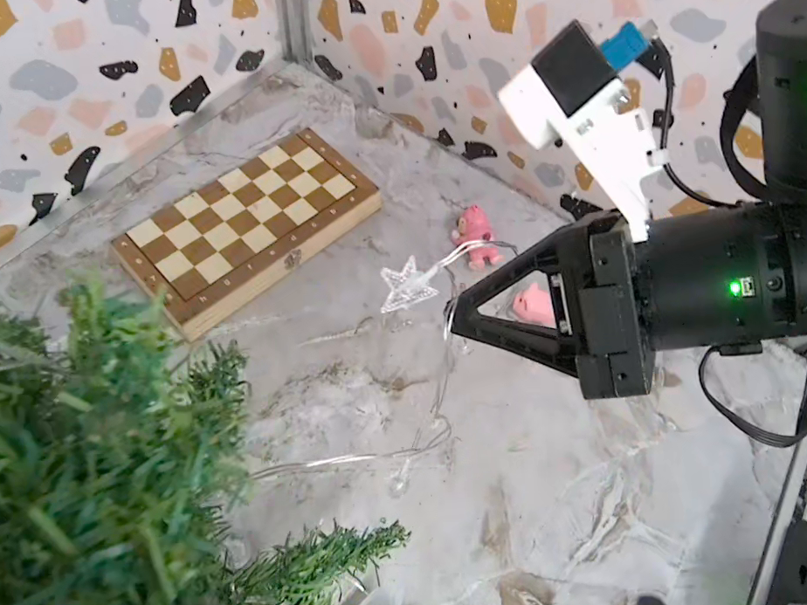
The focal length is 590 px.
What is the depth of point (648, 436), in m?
0.54
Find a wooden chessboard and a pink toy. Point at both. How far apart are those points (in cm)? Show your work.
Wooden chessboard: pixel (242, 230), depth ≈ 58.3 cm
Pink toy: pixel (474, 223), depth ≈ 61.1 cm
Difference in the image plane ≈ 23.2 cm
Depth difference = 61.1 − 58.3 = 2.8 cm
Distance = √(difference in the image plane² + depth difference²) = √(23.2² + 2.8²) = 23.4 cm
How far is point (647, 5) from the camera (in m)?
0.52
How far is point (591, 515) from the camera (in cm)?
49.4
